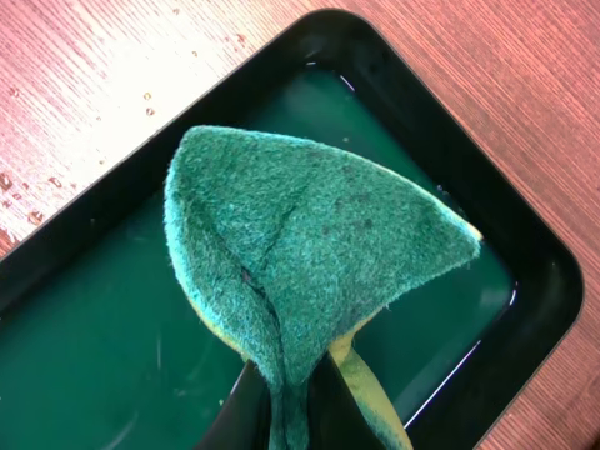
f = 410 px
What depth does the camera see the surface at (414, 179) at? About 22 cm from the camera.
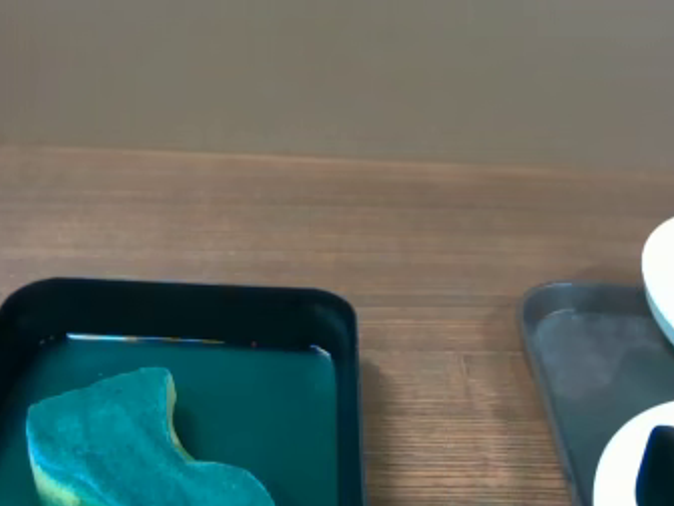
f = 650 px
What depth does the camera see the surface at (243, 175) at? About 58 cm from the camera.
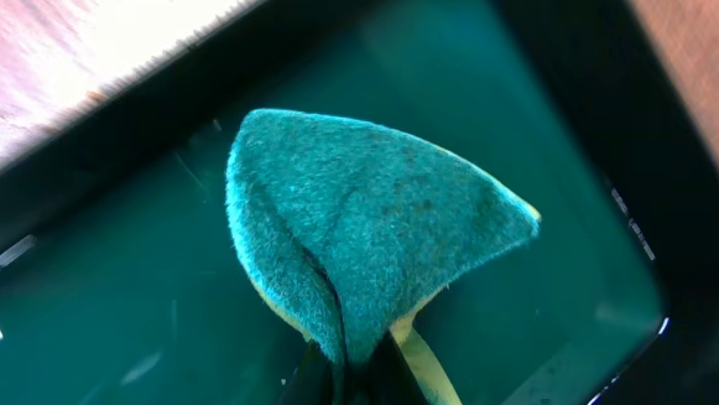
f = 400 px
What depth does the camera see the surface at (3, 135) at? About 12 cm from the camera.
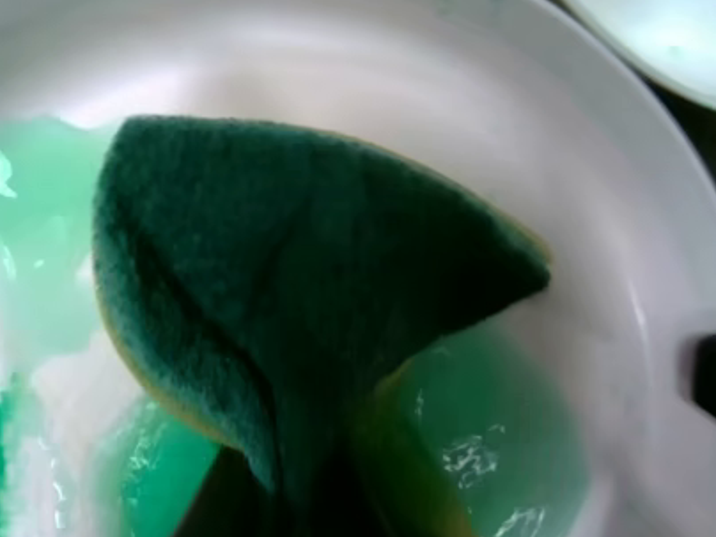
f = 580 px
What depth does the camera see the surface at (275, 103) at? About 10 cm from the camera.
